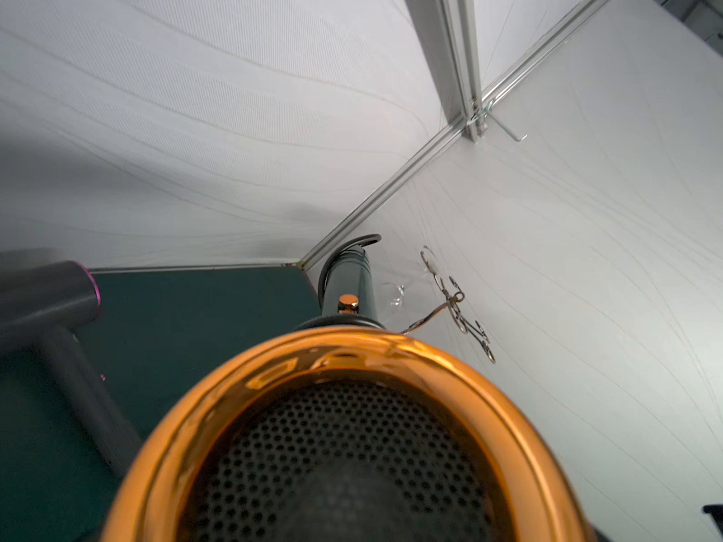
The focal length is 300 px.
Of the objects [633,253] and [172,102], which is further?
[633,253]

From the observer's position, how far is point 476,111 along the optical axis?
60.8 centimetres

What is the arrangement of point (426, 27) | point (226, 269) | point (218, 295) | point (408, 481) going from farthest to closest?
point (226, 269), point (218, 295), point (426, 27), point (408, 481)

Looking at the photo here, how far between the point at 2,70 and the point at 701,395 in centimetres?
104.5

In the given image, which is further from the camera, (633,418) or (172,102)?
(633,418)

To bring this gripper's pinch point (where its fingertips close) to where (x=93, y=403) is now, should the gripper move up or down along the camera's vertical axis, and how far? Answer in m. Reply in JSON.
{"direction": "down", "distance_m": 0.091}

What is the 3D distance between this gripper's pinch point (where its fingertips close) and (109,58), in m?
0.32

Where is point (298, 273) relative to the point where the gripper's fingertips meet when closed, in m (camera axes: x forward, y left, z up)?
(0.749, 0.174, 0.041)

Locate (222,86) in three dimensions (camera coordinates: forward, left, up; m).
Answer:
(0.317, 0.153, 0.188)

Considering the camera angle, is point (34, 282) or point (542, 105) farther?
point (542, 105)

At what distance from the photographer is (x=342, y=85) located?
1.390 ft

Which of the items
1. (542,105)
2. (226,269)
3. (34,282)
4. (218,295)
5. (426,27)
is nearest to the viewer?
(34,282)

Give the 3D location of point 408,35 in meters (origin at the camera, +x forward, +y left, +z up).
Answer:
(0.420, -0.065, 0.309)

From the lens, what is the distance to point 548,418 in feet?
2.33

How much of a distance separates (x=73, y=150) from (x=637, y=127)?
0.91 m

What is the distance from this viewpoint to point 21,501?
0.851ft

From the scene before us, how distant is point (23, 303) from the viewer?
0.902 ft

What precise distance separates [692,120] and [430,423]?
854mm

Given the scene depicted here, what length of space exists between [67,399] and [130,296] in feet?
0.51

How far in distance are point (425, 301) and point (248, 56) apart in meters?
0.64

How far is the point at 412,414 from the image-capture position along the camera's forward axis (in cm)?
7.0

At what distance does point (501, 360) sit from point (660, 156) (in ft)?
1.61

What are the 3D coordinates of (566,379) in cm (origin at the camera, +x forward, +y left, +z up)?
(69.5, -44.3, -22.0)

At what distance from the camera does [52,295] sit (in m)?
0.30

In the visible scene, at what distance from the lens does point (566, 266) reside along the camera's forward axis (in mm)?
687

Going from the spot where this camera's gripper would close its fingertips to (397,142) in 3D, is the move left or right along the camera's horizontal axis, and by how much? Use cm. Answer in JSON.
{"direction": "right", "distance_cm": 8.2}

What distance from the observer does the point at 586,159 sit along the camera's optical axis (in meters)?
0.66
